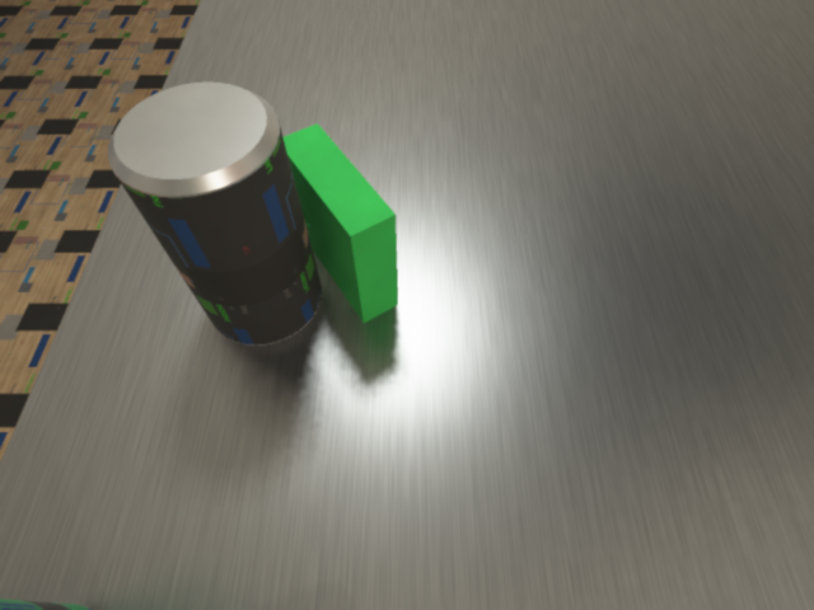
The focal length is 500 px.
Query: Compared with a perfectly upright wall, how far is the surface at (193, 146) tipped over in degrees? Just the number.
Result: 90
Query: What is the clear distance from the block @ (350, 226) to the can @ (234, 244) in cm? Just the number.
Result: 0.7
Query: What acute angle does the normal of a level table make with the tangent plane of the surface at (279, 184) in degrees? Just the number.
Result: 0
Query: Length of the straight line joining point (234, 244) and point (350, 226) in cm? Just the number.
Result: 5.1
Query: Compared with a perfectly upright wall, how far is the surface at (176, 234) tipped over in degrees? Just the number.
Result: 0
